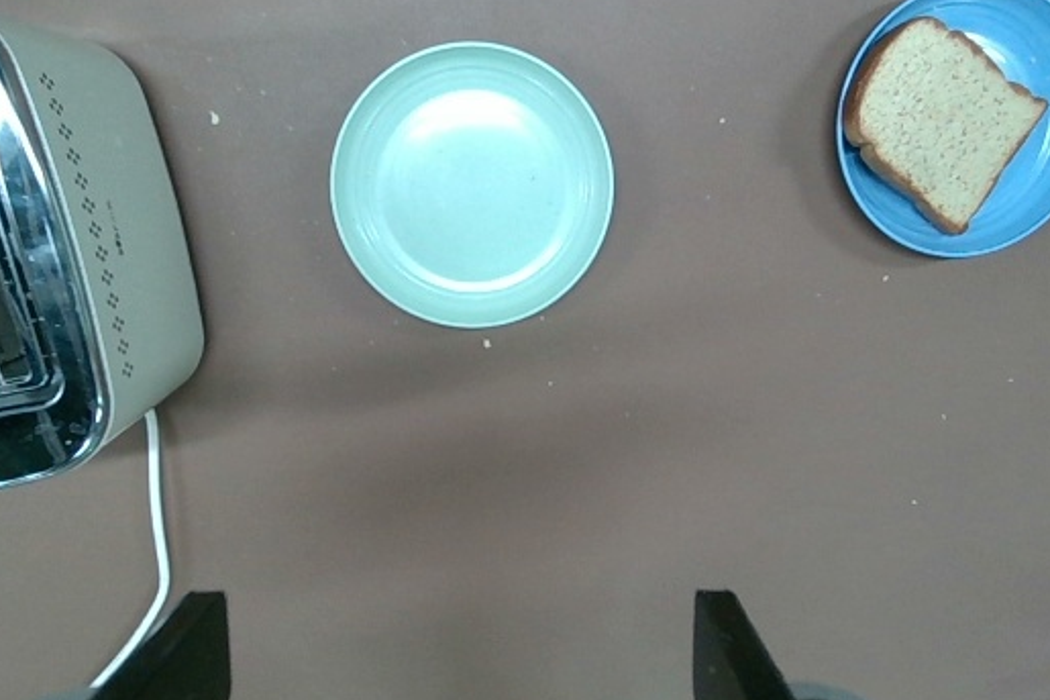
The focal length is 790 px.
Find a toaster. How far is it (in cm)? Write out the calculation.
Position in the image: (11, 172)
Edge pixels: (29, 27), (29, 478)
Apparent size = 478 - 27 = 451 px
Physical size ≈ 23.9 cm
Depth = focal length * physical size / apparent size = 790 * 23.9 / 451 = 41.9 cm
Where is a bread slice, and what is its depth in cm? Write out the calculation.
Position in the image: (936, 117)
Edge pixels: (887, 178), (988, 55)
Apparent size = sqrt((988 - 887)^2 + (178 - 55)^2) = 159 px
Physical size ≈ 11.1 cm
Depth = focal length * physical size / apparent size = 790 * 11.1 / 159 = 55.2 cm
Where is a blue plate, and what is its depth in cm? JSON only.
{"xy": [1026, 33], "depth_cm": 57.2}
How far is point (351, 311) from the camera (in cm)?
59.0
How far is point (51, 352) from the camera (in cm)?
40.2
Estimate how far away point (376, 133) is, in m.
0.55
